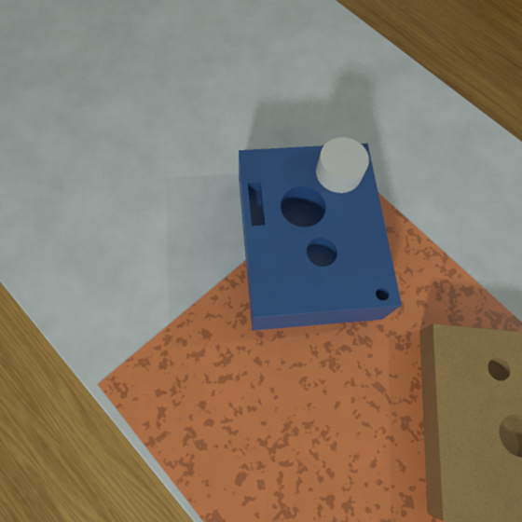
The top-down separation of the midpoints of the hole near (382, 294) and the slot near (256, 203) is 0.165 m.
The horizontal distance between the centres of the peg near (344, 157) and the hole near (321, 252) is 0.101 m.
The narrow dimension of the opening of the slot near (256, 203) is 0.015 m.
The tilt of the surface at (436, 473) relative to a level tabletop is 89 deg.
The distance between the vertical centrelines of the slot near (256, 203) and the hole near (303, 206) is 0.052 m.
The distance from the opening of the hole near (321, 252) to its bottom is 0.020 m.
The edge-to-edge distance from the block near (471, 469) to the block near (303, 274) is 0.044 m.
